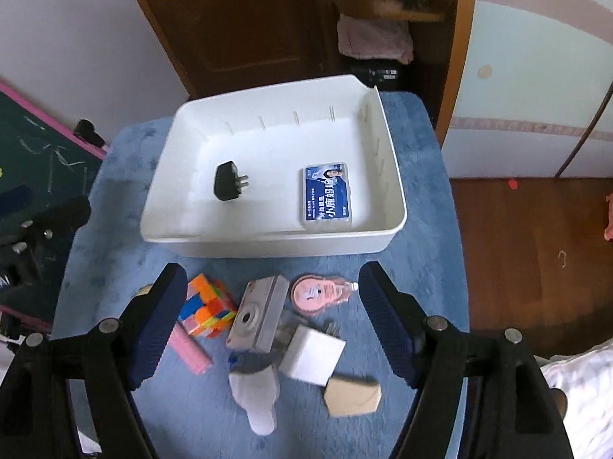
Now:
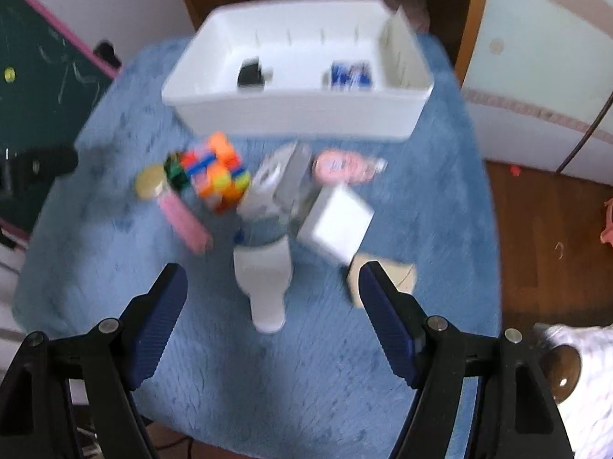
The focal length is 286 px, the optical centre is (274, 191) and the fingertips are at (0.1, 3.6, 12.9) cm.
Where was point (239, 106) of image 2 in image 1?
[214, 244]
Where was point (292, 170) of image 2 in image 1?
[271, 308]
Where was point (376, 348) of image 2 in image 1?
[351, 440]
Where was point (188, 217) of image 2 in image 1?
[185, 341]
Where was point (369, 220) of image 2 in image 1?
[341, 350]
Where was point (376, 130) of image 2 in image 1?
[353, 249]
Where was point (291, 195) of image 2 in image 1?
[271, 334]
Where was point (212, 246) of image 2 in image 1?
[210, 365]
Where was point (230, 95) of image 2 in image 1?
[206, 230]
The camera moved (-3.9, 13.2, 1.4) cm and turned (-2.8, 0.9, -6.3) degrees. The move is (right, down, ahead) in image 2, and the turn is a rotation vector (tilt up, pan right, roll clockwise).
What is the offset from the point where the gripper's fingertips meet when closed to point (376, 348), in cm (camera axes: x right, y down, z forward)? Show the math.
Same point in image 1: (351, 440)
Lens distortion: too large to triangulate
Estimated depth ~ 21.4 cm
Right of the camera ~ 9.0 cm
Down from the camera ~ 14.0 cm
Offset = (right, down, depth) - fingertips = (9.0, 14.0, 21.4) - (0.1, 3.6, 12.9) = (8.9, 10.4, 8.5) cm
Is that point where the fingertips would close? no
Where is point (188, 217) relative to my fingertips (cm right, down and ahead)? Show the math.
Same point in image 1: (185, 341)
Lens distortion: too large to triangulate
Estimated depth ~ 29.2 cm
Right of the camera ~ -9.1 cm
Down from the camera ~ 2.8 cm
Offset = (right, down, depth) - fingertips = (-9.1, 2.8, 29.2) - (0.1, 3.6, 12.9) = (-9.2, -0.8, 16.3) cm
Is that point where the fingertips would close? no
